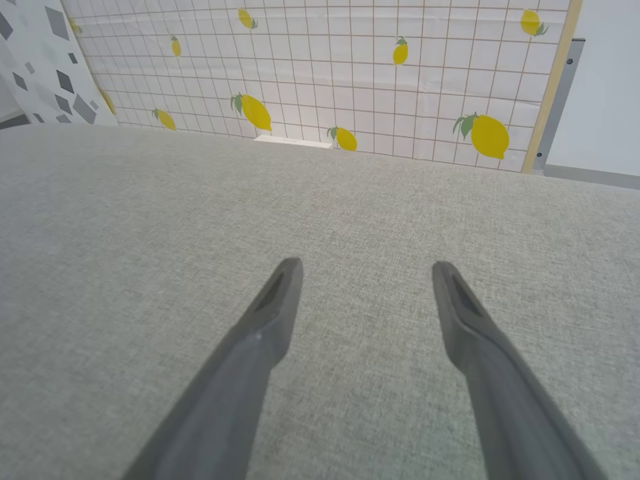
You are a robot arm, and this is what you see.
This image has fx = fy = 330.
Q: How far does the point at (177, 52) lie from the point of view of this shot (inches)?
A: approx. 34.5 in
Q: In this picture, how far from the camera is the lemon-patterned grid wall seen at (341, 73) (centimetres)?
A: approx. 72.3 cm
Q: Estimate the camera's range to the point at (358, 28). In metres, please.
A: approx. 0.651 m
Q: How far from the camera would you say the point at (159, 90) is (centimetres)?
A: approx. 98.4 cm
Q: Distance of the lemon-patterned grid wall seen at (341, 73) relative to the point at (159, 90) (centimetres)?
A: approx. 57.6 cm
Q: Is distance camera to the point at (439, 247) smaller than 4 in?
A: no
